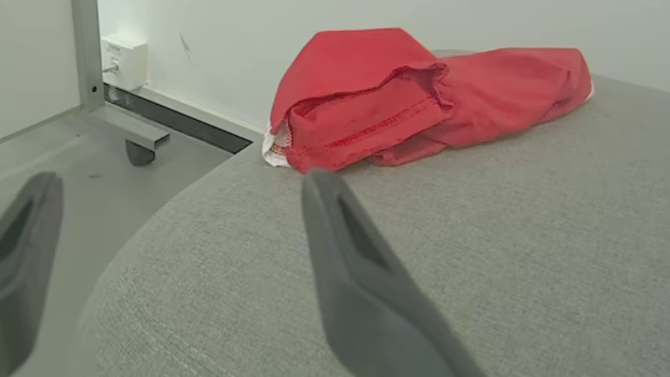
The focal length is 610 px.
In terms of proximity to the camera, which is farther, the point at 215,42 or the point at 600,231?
the point at 215,42

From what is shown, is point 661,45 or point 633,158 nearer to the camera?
point 633,158

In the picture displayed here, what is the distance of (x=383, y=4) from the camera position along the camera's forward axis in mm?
838

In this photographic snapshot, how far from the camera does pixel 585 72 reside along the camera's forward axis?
0.511 metres

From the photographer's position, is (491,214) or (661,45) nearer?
(491,214)

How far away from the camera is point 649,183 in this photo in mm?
412

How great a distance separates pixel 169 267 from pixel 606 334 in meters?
0.217

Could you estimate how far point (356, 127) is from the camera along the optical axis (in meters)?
0.395

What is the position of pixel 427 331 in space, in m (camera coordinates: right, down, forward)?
(0.011, 0.018, 0.079)

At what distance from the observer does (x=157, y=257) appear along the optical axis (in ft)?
1.124

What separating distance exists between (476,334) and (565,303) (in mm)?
49

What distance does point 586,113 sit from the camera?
497 millimetres

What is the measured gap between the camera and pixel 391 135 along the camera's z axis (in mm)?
402

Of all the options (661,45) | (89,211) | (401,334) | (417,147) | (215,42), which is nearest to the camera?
(401,334)

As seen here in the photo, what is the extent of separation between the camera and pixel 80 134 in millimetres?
1014

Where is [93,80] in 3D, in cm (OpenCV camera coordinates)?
(-41.2, -18.8, 96.0)

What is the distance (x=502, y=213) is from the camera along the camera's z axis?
1.230ft

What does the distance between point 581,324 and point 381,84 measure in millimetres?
178

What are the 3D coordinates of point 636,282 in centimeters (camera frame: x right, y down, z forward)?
(14.4, 4.6, 33.7)

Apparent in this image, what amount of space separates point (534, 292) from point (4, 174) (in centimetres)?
86.5

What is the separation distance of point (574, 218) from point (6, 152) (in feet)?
2.811

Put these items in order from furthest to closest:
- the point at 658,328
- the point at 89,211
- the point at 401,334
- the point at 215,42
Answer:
the point at 215,42 > the point at 89,211 > the point at 658,328 > the point at 401,334
